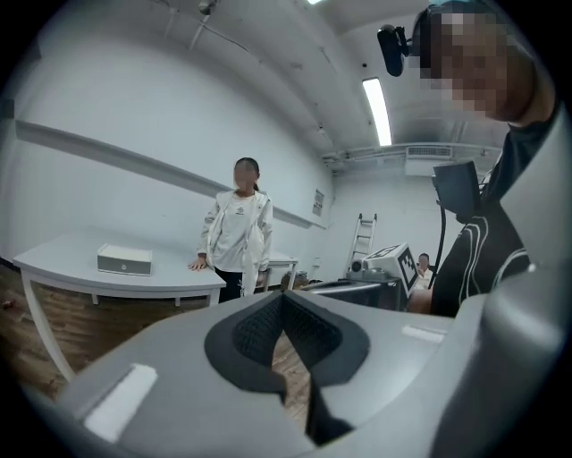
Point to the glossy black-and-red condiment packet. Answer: not found
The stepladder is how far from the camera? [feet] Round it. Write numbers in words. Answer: nine feet
